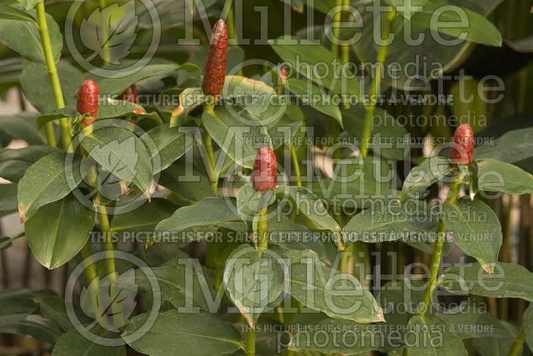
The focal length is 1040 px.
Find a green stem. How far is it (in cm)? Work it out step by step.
Position in the image: (376, 85)
Edge pixels: (362, 156), (393, 9)
Apparent size = √((393 − 362)² + (156 − 9)²) = 150 px
Physical size ≈ 22.9 cm
Distance from the camera = focal length × physical size ÷ apparent size = 1040 × 22.9 ÷ 150 = 158.8 cm
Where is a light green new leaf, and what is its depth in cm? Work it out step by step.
Position in the image: (59, 231)
Edge pixels: (36, 257), (82, 204)
Apparent size = √((82 − 36)² + (257 − 204)²) = 70 px
Physical size ≈ 9.4 cm
Distance from the camera = focal length × physical size ÷ apparent size = 1040 × 9.4 ÷ 70 = 139.7 cm
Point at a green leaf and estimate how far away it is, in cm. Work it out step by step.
Position in the image: (330, 289)
Edge pixels: (283, 256), (383, 320)
Apparent size = √((383 − 283)² + (320 − 256)²) = 119 px
Physical size ≈ 14.9 cm
Distance from the camera = focal length × physical size ÷ apparent size = 1040 × 14.9 ÷ 119 = 130.2 cm
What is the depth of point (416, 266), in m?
2.09
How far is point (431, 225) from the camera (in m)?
1.38
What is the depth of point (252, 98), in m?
1.46
